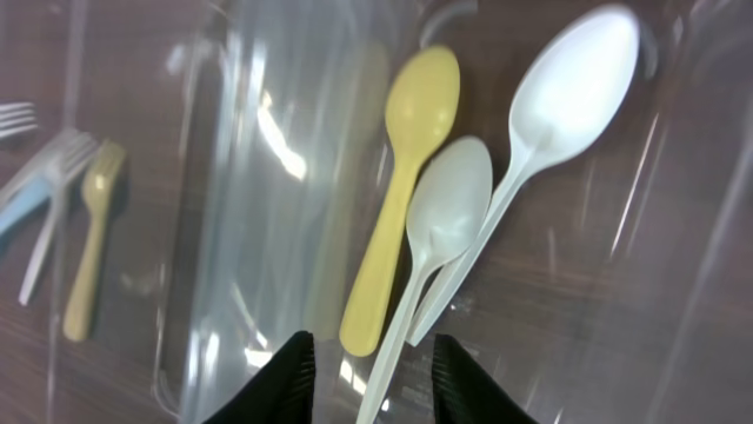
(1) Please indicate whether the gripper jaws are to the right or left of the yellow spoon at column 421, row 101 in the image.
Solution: left
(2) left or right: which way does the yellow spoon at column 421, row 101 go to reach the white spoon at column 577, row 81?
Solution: right
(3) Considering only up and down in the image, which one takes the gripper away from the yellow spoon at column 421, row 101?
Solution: down
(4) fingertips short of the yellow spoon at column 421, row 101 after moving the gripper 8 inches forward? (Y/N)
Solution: N
